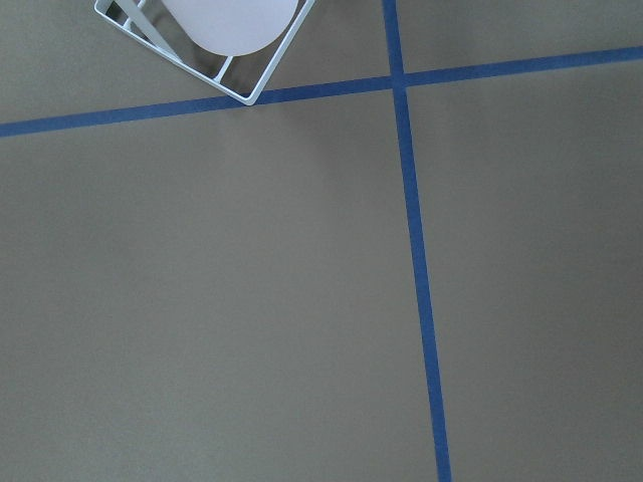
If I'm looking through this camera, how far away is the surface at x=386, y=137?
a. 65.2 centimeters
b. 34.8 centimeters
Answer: b.
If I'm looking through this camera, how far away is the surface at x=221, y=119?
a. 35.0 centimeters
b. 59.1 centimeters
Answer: a.
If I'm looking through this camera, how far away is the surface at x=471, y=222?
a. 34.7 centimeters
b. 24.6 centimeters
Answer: a.
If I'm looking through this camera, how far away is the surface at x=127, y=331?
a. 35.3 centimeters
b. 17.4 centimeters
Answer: a.
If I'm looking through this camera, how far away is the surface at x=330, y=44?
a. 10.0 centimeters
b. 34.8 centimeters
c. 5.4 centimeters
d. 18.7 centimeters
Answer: b.
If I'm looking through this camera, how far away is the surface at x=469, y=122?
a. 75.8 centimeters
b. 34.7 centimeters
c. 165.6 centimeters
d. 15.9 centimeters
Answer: b.
